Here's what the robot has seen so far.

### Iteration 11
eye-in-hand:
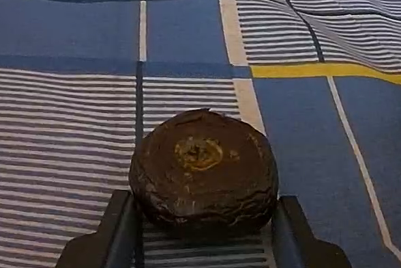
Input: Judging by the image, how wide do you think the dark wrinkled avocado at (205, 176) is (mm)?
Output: About 43 millimeters.

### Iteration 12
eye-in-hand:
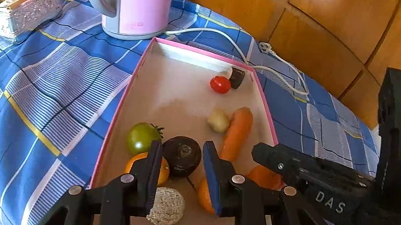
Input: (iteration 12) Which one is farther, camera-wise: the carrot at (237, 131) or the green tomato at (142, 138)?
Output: I think the carrot.
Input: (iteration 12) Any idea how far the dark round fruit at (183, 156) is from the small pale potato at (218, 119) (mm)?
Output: I'd say 72 millimeters.
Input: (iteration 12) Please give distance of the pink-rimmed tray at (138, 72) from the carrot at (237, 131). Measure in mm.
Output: My estimate is 144 millimeters.
